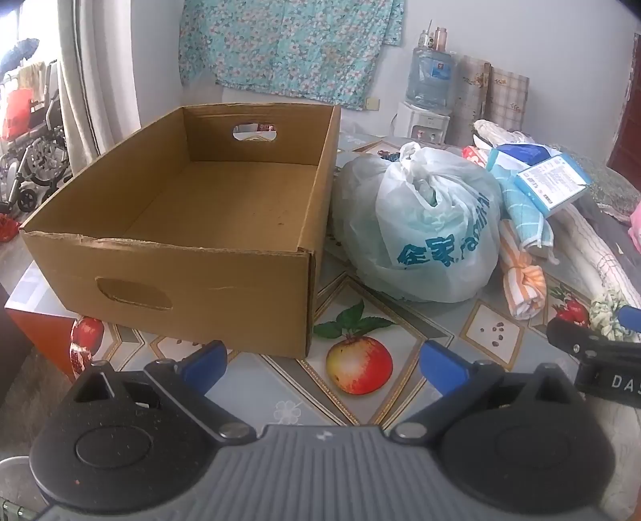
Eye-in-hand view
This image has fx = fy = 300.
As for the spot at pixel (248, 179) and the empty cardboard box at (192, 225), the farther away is the spot at pixel (248, 179).
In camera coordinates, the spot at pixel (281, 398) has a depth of 8.4 inches.
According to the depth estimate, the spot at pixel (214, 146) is 18.6 inches from the camera.
